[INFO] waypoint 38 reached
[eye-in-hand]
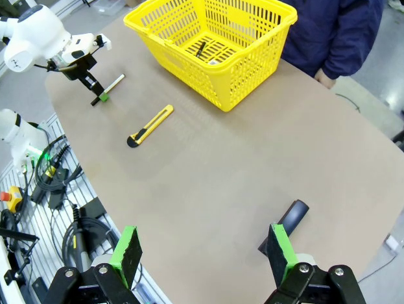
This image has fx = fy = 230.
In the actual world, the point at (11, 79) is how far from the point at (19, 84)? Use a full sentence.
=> distance from the point at (11, 79) to the point at (19, 84) is roughly 44.3 centimeters
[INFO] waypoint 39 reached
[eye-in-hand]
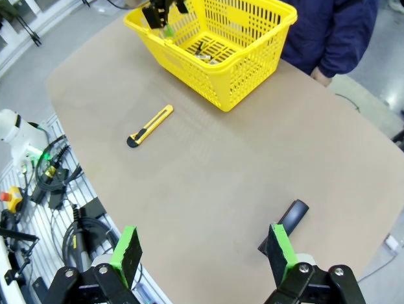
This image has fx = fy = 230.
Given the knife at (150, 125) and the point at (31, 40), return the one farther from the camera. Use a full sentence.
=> Of the knife at (150, 125) and the point at (31, 40), the one farther from the camera is the point at (31, 40).
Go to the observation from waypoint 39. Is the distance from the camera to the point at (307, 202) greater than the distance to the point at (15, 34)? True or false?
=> False
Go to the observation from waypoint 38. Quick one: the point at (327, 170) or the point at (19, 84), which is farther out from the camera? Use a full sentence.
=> In terms of distance to the camera, between the point at (19, 84) and the point at (327, 170) the larger belongs to the point at (19, 84).
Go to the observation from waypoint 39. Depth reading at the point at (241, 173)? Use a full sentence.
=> The point at (241, 173) appears at a camera distance of 48.4 centimeters.
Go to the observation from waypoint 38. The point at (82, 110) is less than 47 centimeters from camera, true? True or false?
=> False
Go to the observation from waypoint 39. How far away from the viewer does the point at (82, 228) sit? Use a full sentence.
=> Judging by eye, the point at (82, 228) is 63.1 centimeters from the camera.
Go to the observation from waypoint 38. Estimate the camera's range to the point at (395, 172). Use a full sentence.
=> The depth of the point at (395, 172) is 40.8 centimeters.
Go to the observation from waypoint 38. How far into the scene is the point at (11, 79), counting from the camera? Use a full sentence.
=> The range from the camera to the point at (11, 79) is 265.0 centimeters.
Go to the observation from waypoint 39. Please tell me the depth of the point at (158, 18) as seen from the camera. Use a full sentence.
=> The point at (158, 18) sits 43.9 centimeters from the camera.
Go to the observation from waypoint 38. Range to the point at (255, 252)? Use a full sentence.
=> The camera is separated from the point at (255, 252) by 41.3 centimeters.
